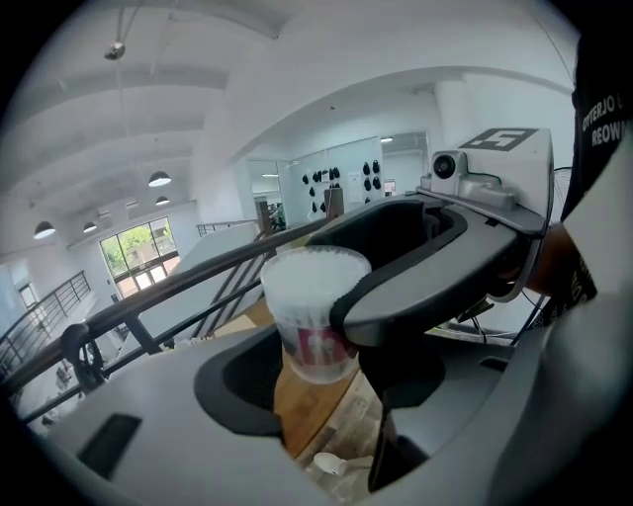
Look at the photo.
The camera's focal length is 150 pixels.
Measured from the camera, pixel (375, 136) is 7.9 ft away.
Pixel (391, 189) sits 18.9 ft from the camera.
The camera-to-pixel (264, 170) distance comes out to 11.9 ft.
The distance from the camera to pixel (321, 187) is 11.5 ft.
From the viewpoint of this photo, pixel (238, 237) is 6.9 ft away.
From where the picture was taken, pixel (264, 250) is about 2.8 ft away.
